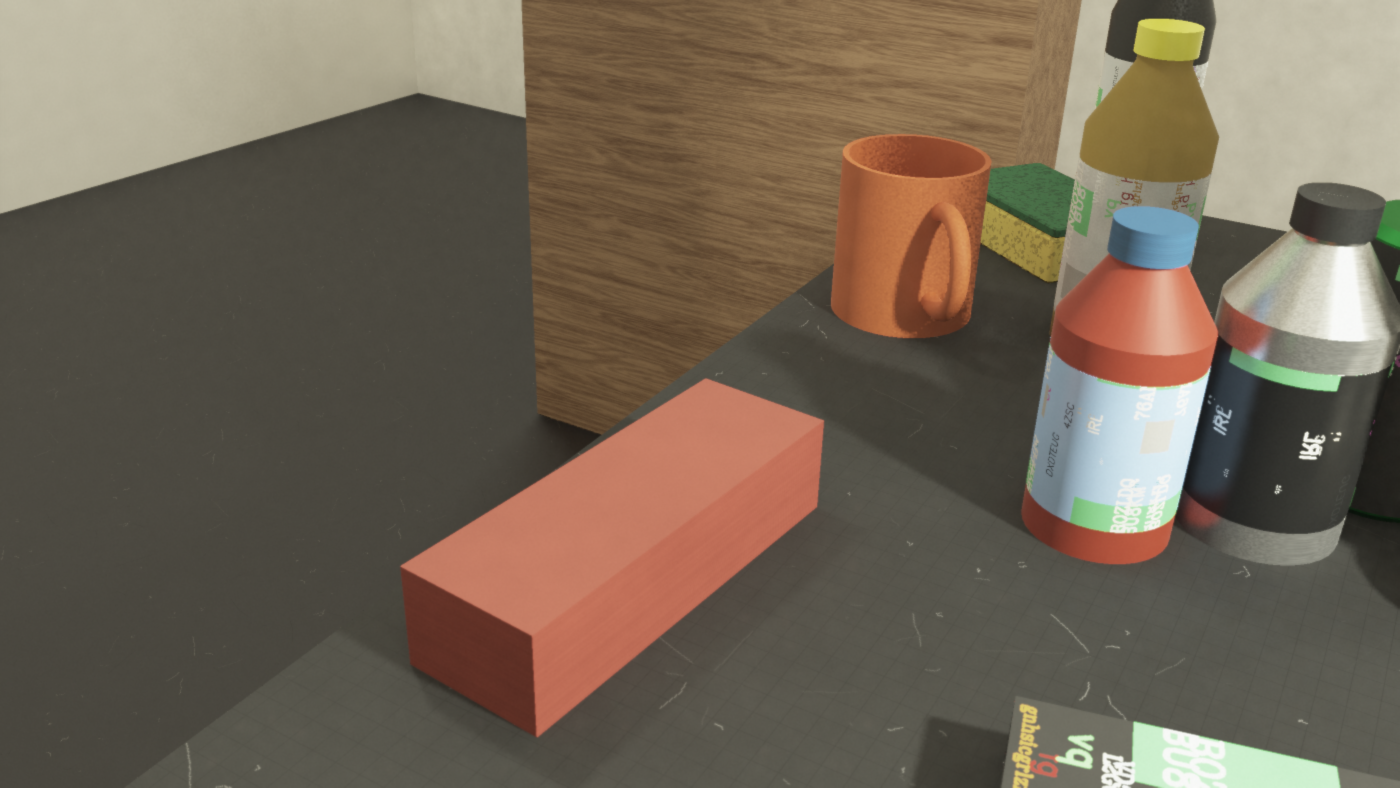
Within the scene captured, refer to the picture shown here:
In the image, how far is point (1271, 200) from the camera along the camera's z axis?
270.4cm

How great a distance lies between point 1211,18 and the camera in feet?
2.46

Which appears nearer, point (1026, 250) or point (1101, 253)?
point (1101, 253)

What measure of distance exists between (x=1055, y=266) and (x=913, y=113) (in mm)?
937

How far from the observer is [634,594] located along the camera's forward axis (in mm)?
440

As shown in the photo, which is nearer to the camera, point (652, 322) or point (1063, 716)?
point (1063, 716)

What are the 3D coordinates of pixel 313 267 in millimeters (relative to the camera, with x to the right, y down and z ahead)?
(-824, -270, 2755)

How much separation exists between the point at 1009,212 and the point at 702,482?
379mm

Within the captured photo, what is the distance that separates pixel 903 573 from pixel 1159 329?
132mm

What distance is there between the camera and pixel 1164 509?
504mm

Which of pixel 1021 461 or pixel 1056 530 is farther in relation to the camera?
pixel 1021 461

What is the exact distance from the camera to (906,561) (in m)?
0.51

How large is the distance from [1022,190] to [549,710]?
508 millimetres

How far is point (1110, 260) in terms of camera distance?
480 mm

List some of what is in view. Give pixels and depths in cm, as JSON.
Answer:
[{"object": "block", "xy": [608, 551], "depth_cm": 43.7}]

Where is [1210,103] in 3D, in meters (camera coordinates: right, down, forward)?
(1.066, -0.607, 2.698)

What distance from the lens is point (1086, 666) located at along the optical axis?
0.45 meters

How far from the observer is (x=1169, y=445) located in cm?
48.7
